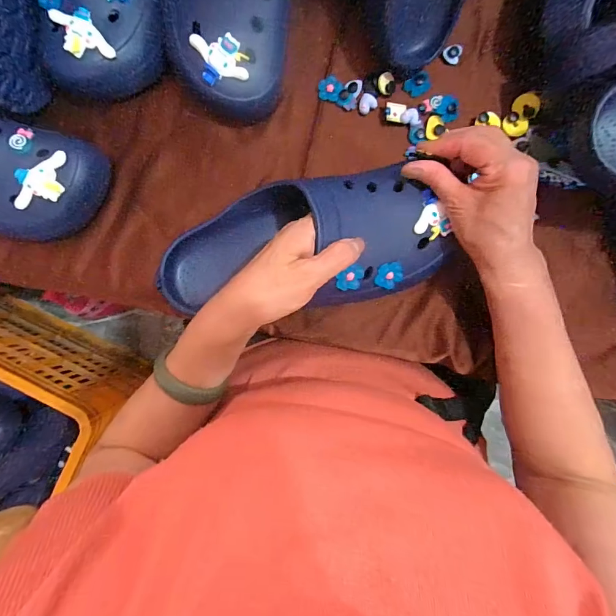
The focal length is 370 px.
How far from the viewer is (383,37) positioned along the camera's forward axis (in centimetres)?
35.7

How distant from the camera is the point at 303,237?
27.4cm

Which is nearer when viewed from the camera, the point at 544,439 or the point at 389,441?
the point at 389,441

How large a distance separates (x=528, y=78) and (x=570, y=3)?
6.1 cm

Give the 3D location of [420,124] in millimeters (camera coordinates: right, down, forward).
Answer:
(115, -189, 377)

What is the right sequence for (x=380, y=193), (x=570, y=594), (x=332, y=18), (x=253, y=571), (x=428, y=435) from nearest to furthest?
(x=253, y=571), (x=570, y=594), (x=428, y=435), (x=380, y=193), (x=332, y=18)

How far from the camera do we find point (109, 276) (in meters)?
0.369

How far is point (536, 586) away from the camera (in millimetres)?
201

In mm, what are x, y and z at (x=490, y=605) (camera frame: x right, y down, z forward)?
(85, 138, 190)

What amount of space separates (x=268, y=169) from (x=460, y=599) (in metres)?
0.355

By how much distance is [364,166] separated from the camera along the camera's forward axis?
1.232 feet

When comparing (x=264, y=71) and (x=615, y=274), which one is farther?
(x=615, y=274)

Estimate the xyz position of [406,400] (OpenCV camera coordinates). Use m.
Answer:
(0.087, 0.081, 0.345)

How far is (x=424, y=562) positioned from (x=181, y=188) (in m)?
0.360

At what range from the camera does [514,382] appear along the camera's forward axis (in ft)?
1.087

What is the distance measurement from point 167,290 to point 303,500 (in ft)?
0.699

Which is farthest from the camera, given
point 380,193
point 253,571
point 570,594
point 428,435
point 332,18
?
point 332,18

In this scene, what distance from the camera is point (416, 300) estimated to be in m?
0.371

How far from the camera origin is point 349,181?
0.304 m

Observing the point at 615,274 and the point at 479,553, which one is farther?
the point at 615,274

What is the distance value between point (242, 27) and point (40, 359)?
70.5 cm

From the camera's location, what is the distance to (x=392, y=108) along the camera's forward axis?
0.373 meters

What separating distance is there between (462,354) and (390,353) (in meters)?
0.068
